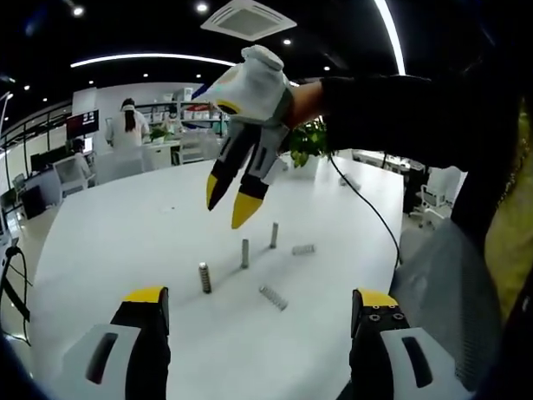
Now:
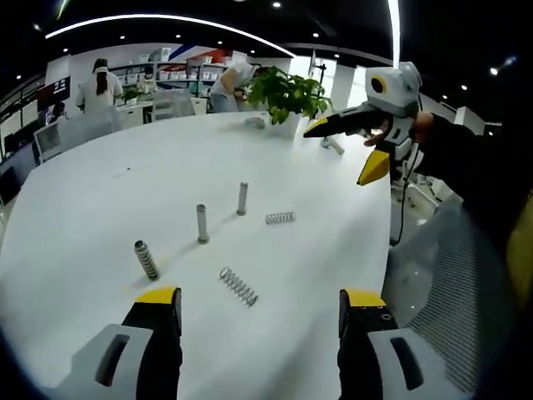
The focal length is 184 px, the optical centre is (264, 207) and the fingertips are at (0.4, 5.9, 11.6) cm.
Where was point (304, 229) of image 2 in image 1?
[325, 257]
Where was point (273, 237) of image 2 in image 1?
[299, 264]
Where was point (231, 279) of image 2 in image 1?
[268, 292]
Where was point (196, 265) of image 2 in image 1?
[240, 283]
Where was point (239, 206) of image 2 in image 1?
[272, 241]
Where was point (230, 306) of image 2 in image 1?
[267, 312]
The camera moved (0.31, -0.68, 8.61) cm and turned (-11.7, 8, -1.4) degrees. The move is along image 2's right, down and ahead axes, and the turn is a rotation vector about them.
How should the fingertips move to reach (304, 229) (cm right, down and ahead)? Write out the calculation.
In image 1: (325, 257)
Lens distortion: too large to triangulate
Depth by eye: about 30.1 cm
Right of the camera: about 6.7 cm
Down from the camera: about 3.8 cm
Offset = (right, down, depth) - fingertips = (6.7, 3.8, 30.1) - (0.4, 5.9, 11.6) = (6.3, -2.1, 18.5) cm
Between the fingers? no
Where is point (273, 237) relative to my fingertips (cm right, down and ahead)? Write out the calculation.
In image 1: (299, 264)
Lens distortion: too large to triangulate
Depth by eye: about 27.5 cm
Right of the camera = (x - centre x) * depth / focal length = (273 - 264) * 27.5 / 184 = 1.3 cm
Down from the camera = (y - centre y) * depth / focal length = (237 - 207) * 27.5 / 184 = 4.5 cm
Offset = (right, down, depth) - fingertips = (1.3, 4.5, 27.5) - (0.4, 5.9, 11.6) = (0.9, -1.4, 15.9) cm
Between the fingers? no
